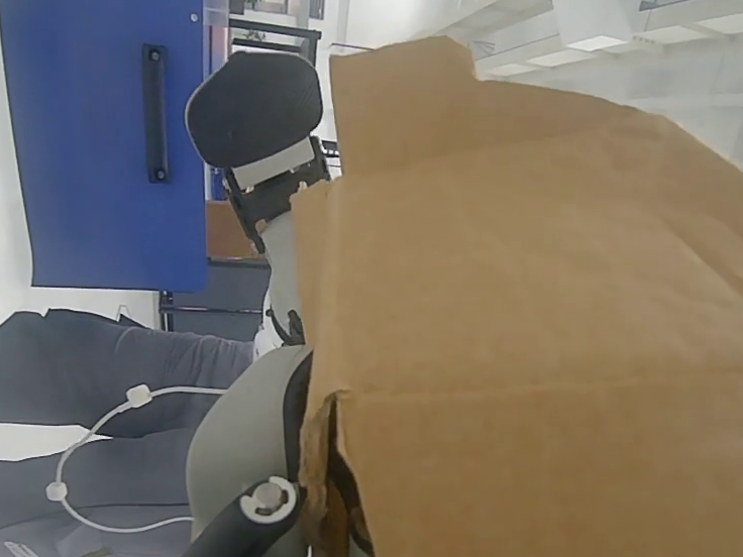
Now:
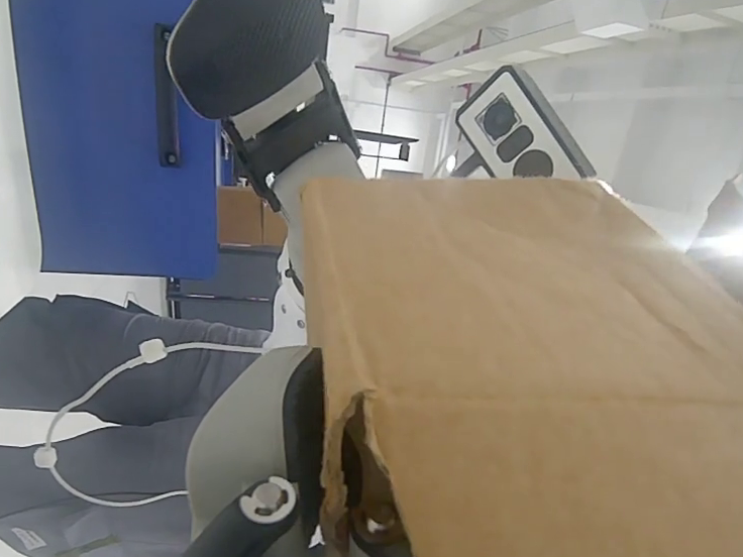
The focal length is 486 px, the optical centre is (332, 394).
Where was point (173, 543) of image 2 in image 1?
[164, 555]
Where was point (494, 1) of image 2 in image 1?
[480, 16]
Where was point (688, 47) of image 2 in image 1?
[672, 59]
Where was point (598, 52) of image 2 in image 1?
[583, 65]
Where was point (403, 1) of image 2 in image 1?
[390, 17]
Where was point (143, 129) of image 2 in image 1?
[133, 146]
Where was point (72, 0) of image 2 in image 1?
[61, 22]
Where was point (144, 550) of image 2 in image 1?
out of view
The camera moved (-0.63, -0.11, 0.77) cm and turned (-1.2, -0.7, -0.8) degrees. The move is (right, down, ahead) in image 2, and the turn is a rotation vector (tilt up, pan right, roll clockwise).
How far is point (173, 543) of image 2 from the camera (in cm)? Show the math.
In image 1: (164, 555)
Lens distortion: small
Corrected for the turn = (164, 555) rotated by (1.2, 0.7, 0.8) degrees = (170, 541)
Shift in x = 170 - 173 = -3 px, too small to triangulate
Depth ≈ 76.4 cm
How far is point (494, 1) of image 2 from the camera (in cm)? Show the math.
In image 1: (480, 16)
Lens distortion: too large to triangulate
Depth ≈ 587.4 cm
